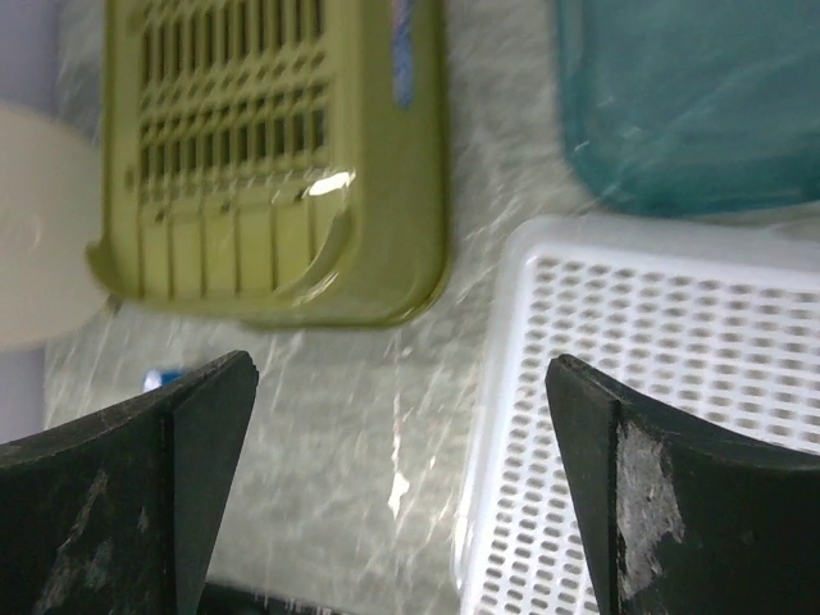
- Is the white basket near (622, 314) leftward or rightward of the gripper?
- right
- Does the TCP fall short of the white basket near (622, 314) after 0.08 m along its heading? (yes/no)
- yes
